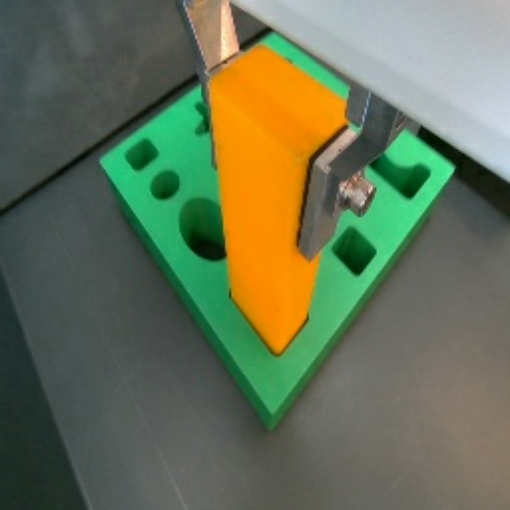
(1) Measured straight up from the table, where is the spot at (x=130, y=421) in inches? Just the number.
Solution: 0.0
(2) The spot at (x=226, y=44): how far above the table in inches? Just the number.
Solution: 7.0
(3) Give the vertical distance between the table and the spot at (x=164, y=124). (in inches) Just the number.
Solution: 2.0
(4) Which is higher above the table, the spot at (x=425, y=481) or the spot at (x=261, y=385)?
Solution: spot at (x=261, y=385)
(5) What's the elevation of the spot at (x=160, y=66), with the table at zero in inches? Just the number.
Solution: 1.0
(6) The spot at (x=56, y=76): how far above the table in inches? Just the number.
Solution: 2.2
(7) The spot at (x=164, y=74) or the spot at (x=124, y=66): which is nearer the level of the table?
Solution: spot at (x=164, y=74)
